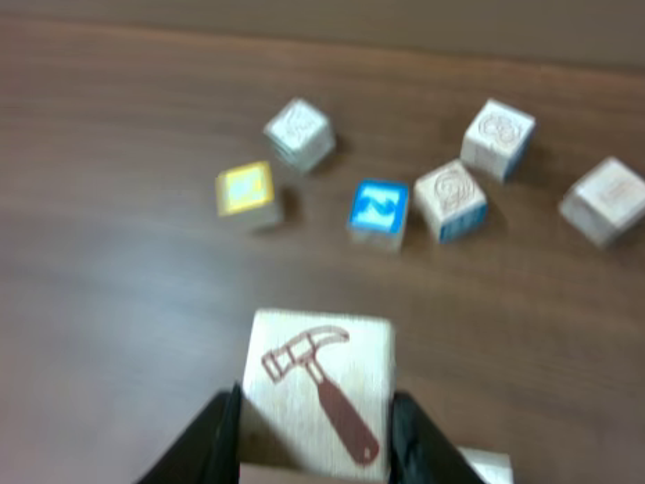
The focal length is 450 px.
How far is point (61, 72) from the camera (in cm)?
39.4
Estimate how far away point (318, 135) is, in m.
0.294
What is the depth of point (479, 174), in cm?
29.0
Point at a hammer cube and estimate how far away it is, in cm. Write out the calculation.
Pixel: (316, 382)
Edges: (311, 473), (324, 314)
Span in the image = sqrt((324 - 311)^2 + (473 - 314)^2) = 160 px
Real span ≈ 3.0 cm
Distance from the camera = focal length * real span / span in the image = 450 * 3.0 / 160 = 8.4 cm
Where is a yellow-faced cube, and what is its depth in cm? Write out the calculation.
Pixel: (250, 207)
Edges: (237, 167), (254, 228)
Span in the image = sqrt((254 - 237)^2 + (228 - 167)^2) = 63 px
Real span ≈ 4.2 cm
Distance from the camera = focal length * real span / span in the image = 450 * 4.2 / 63 = 30.0 cm
